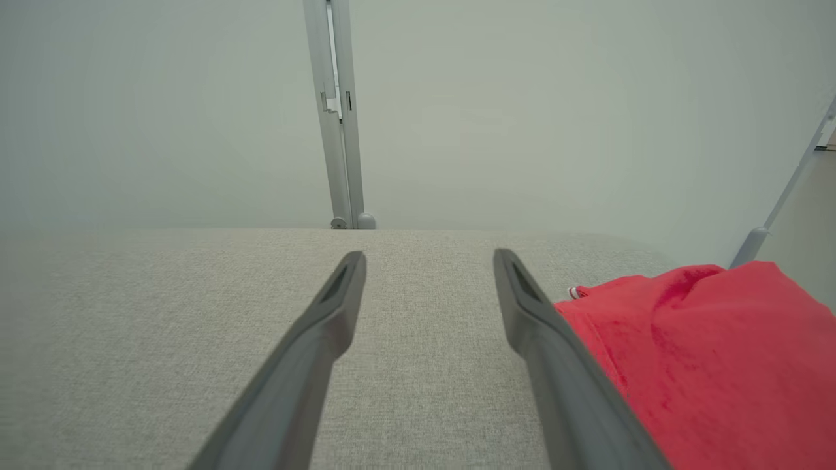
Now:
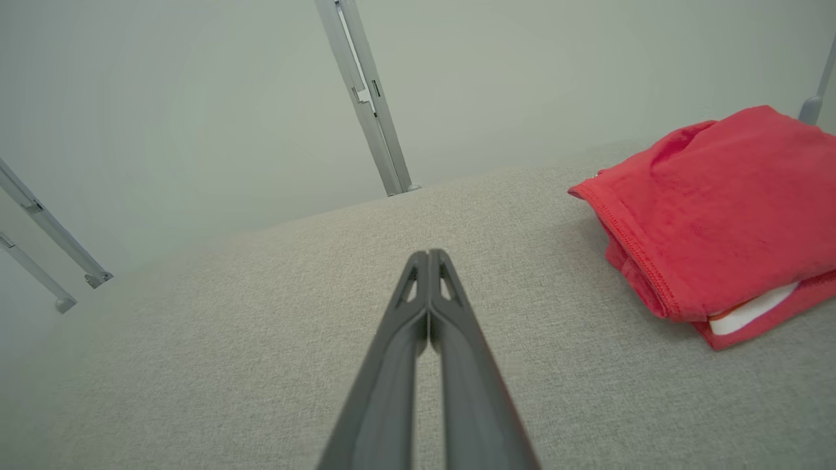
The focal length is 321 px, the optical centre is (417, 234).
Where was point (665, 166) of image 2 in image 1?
[667, 319]
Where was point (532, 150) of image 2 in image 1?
[496, 210]
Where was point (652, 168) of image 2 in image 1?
[653, 319]
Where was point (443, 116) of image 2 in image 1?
[414, 151]
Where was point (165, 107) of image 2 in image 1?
[89, 48]
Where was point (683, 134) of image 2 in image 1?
[685, 276]
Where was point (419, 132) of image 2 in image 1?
[385, 160]
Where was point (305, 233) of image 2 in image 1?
[205, 256]
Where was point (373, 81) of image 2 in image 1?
[348, 92]
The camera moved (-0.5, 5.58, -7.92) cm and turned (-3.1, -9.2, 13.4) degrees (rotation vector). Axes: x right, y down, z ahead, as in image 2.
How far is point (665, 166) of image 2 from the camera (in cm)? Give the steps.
In image 1: (667, 319)
Lens distortion: small
Without the rotation = (667, 319) rotated by (3.1, 9.2, -13.4) degrees = (773, 237)
Shift in x = 773 - 665 = 108 px
Pixels from centre = 773 - 417 = 356 px
Depth = (focal length · move right - pixels from centre · move ahead) / shift = (321 · (-0.5) - 356 · (-7.92)) / 108 = (-160.5 - (-2819.52)) / 108 = 2659.02 / 108 = 24.6 cm
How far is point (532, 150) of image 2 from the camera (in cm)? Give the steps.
In image 1: (496, 210)
Lens distortion: small
Without the rotation = (496, 210) rotated by (3.1, 9.2, -13.4) degrees = (543, 166)
Shift in y = 166 - 150 = 16 px
Pixels from centre = 166 - 234 = -68 px
Depth = (focal length · move down - pixels from centre · move ahead) / shift = (321 · 5.58 - (-68) · (-7.92)) / 16 = (1791.18 - 538.56) / 16 = 1252.62 / 16 = 78.3 cm
